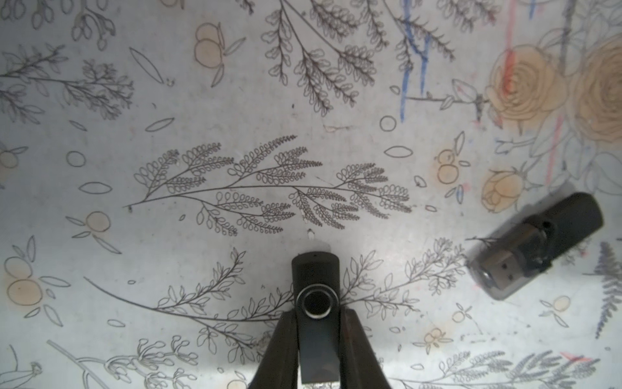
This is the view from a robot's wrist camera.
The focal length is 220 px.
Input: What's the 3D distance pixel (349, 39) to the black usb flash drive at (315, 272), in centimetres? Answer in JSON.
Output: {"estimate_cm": 8.1}
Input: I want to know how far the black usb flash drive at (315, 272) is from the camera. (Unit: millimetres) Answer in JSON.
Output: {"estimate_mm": 85}
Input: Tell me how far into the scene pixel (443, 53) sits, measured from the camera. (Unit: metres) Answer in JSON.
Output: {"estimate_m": 0.079}
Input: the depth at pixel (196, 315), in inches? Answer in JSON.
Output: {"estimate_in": 3.6}
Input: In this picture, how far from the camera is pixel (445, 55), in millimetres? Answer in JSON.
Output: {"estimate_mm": 79}
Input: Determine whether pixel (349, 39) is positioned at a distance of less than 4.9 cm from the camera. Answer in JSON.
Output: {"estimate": false}
